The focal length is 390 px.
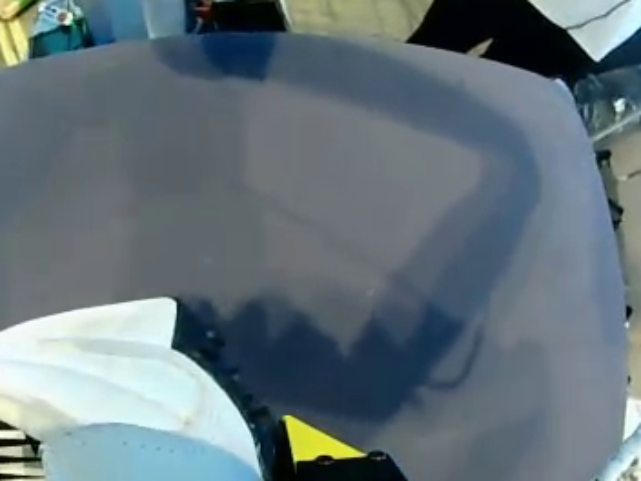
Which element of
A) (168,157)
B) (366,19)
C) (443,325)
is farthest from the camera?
(366,19)

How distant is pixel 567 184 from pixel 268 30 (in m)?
0.844

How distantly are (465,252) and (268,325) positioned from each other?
0.773 feet

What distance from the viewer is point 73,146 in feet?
1.109

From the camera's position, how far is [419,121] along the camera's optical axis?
1.475 ft

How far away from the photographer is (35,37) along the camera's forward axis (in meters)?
0.790

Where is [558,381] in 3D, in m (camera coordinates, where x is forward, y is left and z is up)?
(0.421, -0.328, -0.175)

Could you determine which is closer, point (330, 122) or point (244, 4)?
point (330, 122)

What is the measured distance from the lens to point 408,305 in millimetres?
387

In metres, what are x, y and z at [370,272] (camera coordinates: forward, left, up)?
(0.384, -0.051, -0.031)

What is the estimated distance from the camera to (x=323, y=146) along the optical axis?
15.96 inches

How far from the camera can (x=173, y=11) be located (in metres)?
0.689

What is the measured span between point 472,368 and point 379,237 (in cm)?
18.0

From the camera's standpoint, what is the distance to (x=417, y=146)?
0.438 m

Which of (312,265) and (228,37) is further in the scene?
(228,37)

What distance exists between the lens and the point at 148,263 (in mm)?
332

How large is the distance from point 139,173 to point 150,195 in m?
0.027

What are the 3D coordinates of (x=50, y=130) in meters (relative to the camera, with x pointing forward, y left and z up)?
(0.335, 0.289, 0.130)

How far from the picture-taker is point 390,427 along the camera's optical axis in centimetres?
35.1

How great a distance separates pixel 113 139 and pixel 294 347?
0.281 meters

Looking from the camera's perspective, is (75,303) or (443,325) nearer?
(75,303)

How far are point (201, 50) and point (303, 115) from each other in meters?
0.148

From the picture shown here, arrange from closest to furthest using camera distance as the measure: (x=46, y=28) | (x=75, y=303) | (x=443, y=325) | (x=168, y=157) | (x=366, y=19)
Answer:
(x=75, y=303) < (x=168, y=157) < (x=443, y=325) < (x=46, y=28) < (x=366, y=19)
